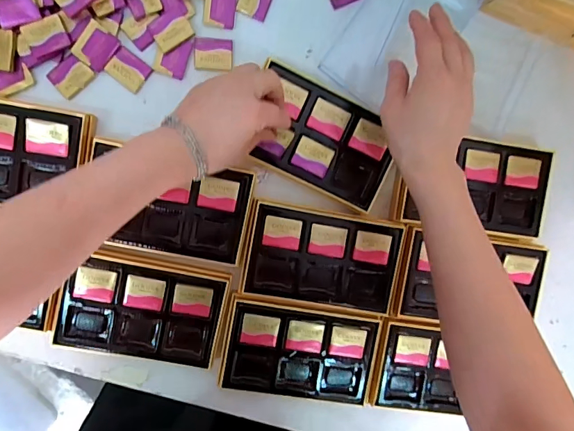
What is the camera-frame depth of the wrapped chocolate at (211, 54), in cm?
43.9
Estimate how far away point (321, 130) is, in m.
0.43
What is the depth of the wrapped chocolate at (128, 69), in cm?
43.4
